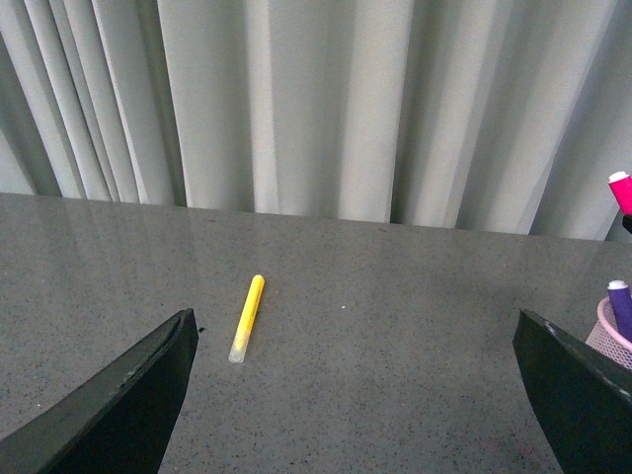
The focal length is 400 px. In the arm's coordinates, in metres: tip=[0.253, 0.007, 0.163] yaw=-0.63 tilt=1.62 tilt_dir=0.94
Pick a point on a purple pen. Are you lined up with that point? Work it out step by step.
Purple pen: pixel (617, 288)
Going straight down, the gripper lands: below the image
Offset right in the image ≈ 0.257 m
Offset up in the image ≈ 0.199 m
Image right, in the arm's axes = (cos(yaw), sin(yaw)) = (cos(-0.63), sin(-0.63)) = (0.808, -0.589)
Image up, in the arm's axes = (-sin(yaw), cos(yaw)) = (0.589, 0.808)
Move = offset right × image right + offset up × image up = 0.257 × (0.808, -0.589) + 0.199 × (0.589, 0.808) = (0.325, 0.009) m
Goal = tip + move = (0.253, 0.007) + (0.325, 0.009) = (0.578, 0.016) m
Distance to move = √(0.325² + 0.009²) = 0.325 m
Lined up (within 0.02 m)? 0.325 ≥ 0.02, so no
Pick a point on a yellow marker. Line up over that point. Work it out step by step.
Yellow marker: pixel (238, 351)
Going straight down, the gripper lands: below the image
Offset right in the image ≈ -0.081 m
Offset up in the image ≈ 0.230 m
Image right, in the arm's axes = (cos(yaw), sin(yaw)) = (cos(-0.63), sin(-0.63)) = (0.808, -0.589)
Image up, in the arm's axes = (-sin(yaw), cos(yaw)) = (0.589, 0.808)
Move = offset right × image right + offset up × image up = -0.081 × (0.808, -0.589) + 0.230 × (0.589, 0.808) = (0.070, 0.234) m
Goal = tip + move = (0.253, 0.007) + (0.070, 0.234) = (0.323, 0.241) m
Distance to move = √(0.070² + 0.234²) = 0.244 m
Lined up before the move (within 0.02 m)? 0.244 ≥ 0.02, so no
